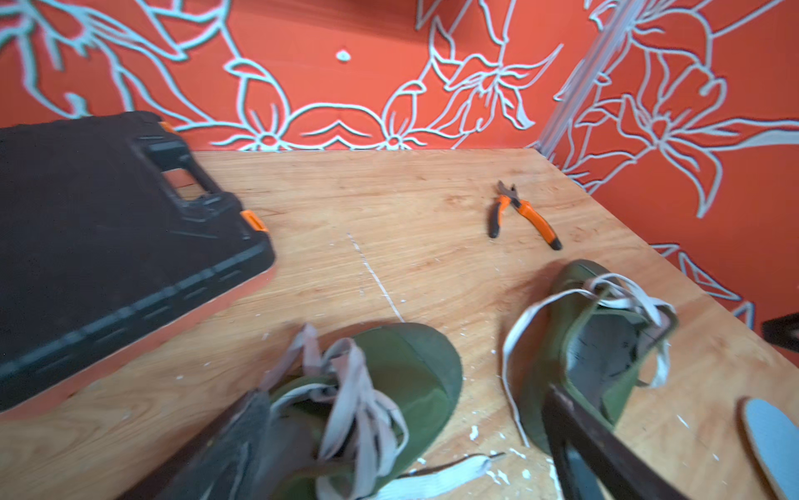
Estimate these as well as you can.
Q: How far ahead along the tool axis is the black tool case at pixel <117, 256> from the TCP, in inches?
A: 4.9
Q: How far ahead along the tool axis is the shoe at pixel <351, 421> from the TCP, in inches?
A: 1.2
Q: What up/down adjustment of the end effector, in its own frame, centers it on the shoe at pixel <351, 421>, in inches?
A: 2.3 down
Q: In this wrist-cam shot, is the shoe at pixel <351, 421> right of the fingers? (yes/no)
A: No
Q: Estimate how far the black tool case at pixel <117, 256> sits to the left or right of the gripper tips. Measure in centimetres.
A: 21.9 to the left
